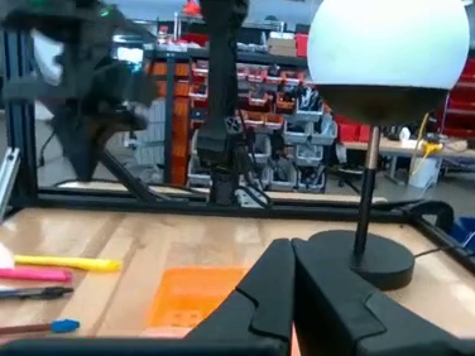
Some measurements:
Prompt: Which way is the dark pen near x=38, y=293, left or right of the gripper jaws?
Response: To center on the dark pen near x=38, y=293, the arm must translate left.

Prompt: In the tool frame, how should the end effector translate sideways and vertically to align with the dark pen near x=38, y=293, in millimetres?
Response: Aligning the claw with the dark pen near x=38, y=293 in the gripper's frame takes 246 millimetres left and 217 millimetres down.

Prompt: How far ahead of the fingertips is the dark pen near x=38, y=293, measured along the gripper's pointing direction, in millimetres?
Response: Along the tool axis, the dark pen near x=38, y=293 sits beyond the tool tip by 285 millimetres.

